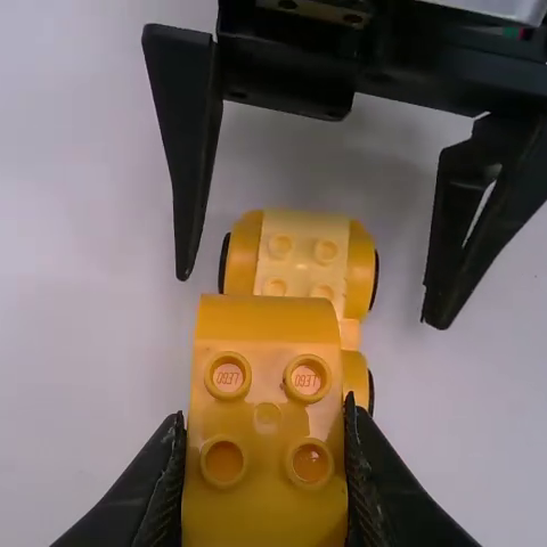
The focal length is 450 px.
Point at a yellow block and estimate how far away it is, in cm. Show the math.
Pixel: (264, 462)
Edge pixels: (188, 421), (342, 421)
Size in the image = 342 - 188 = 154 px
Real size ~ 3.1 cm
Distance from the camera = focal length * real size / size in the image = 450 * 3.1 / 154 = 9.1 cm
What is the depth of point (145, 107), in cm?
22.5
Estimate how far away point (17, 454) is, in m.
0.177
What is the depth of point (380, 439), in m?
0.078
